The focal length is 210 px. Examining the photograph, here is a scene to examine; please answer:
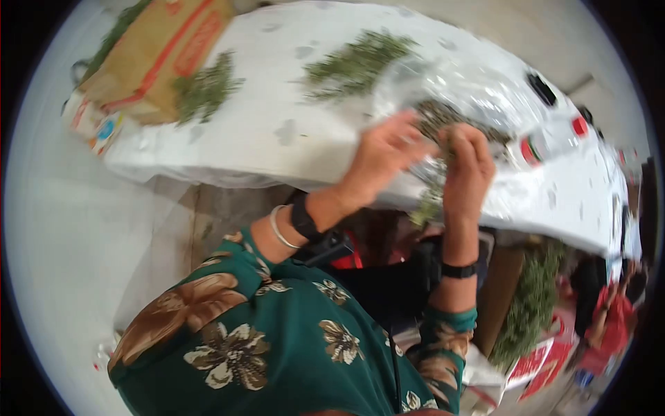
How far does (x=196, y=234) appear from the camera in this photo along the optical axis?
1.180 metres

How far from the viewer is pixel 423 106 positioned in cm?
32.7

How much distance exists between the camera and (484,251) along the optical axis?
699 millimetres

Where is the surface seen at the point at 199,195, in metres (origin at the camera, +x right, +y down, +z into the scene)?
(-0.844, -0.106, 1.171)

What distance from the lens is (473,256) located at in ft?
0.780

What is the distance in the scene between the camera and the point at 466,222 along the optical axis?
222mm

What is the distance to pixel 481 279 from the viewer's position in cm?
70.2

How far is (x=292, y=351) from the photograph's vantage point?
0.159m

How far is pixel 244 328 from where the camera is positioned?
0.502ft

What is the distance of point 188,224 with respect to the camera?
1141 millimetres

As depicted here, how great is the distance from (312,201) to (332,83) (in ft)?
0.798

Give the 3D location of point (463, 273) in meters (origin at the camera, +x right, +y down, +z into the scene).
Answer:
(0.186, 0.086, 0.248)

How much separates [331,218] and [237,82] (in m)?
0.339

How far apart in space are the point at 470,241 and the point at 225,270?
31.4 centimetres

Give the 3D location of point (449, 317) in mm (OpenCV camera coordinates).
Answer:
(190, 168, 270)
